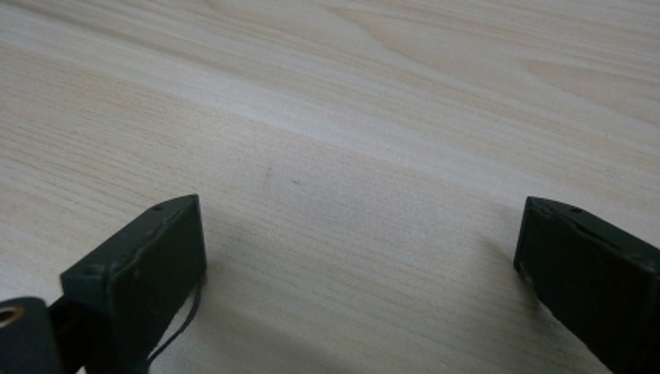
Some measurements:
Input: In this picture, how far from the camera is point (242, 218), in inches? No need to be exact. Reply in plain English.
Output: From the viewpoint of this photo, point (242, 218) is 4 inches away.
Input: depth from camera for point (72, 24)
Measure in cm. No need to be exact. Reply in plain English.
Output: The camera is separated from point (72, 24) by 15 centimetres.
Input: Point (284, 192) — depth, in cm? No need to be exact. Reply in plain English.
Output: Point (284, 192) lies at roughly 11 centimetres from the camera.
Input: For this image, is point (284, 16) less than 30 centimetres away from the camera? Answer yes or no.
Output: Yes
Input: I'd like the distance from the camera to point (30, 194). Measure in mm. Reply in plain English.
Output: Point (30, 194) appears at a camera distance of 112 millimetres.
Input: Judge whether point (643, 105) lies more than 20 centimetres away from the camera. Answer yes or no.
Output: No
